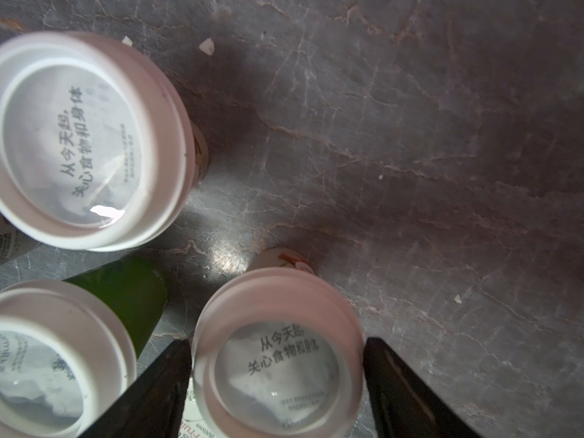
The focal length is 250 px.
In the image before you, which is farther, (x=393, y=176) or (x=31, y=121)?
(x=393, y=176)

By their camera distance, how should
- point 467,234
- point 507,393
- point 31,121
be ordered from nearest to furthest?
point 31,121 < point 467,234 < point 507,393

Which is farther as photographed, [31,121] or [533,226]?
[533,226]

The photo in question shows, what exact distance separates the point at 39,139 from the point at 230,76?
0.319ft

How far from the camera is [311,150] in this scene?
0.153 metres

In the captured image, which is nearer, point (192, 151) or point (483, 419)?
point (192, 151)

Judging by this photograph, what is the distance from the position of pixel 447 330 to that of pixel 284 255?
126mm

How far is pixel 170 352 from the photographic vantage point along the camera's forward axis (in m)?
0.085

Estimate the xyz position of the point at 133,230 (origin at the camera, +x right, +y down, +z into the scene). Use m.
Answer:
(-0.055, 0.004, 0.080)

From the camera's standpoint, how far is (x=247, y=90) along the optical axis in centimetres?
14.5

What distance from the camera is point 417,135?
6.05 inches

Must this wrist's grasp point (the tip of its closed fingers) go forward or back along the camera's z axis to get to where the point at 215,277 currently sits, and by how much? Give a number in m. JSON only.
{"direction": "forward", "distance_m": 0.071}

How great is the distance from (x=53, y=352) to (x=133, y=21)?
0.165m

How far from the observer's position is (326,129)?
0.151 meters

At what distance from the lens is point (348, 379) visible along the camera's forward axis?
3.40 inches

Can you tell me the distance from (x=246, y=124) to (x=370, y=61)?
0.079 metres

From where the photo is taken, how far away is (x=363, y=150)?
0.154 m

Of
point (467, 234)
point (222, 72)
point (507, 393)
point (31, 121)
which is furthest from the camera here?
point (507, 393)

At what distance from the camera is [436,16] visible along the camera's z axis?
0.464 ft

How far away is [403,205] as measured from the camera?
16.2 centimetres

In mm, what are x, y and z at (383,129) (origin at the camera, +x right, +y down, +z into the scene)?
(55, -50, 152)

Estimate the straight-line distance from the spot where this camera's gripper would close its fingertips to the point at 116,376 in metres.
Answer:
0.069

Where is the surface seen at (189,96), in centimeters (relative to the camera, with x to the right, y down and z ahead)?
(-6.3, -6.9, 14.4)

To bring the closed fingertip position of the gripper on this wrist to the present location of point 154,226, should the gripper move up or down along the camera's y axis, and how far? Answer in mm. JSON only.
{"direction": "up", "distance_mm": 47}

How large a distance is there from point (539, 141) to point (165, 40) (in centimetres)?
22.8

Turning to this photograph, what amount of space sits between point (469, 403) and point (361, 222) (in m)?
0.153

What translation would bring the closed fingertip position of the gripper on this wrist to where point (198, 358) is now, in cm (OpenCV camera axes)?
(-2.7, -0.3, -0.9)
